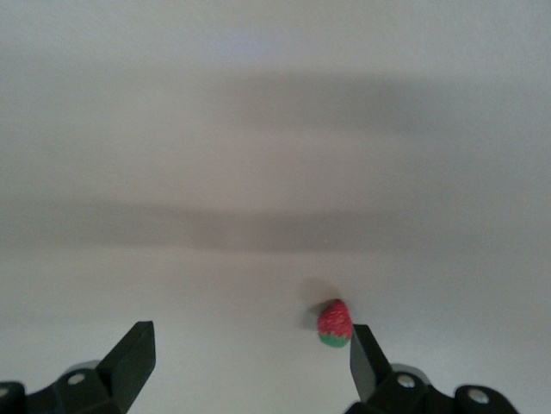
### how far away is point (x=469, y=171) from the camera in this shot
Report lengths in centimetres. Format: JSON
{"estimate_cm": 25.5}

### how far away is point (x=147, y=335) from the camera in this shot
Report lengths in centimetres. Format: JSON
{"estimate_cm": 14.3}

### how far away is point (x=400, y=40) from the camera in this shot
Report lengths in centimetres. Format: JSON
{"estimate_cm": 21.0}

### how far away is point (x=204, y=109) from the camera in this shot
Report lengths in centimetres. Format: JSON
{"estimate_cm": 22.1}

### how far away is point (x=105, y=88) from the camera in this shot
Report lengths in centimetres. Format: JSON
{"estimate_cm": 21.0}

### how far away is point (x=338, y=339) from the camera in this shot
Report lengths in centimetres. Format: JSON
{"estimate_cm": 28.6}

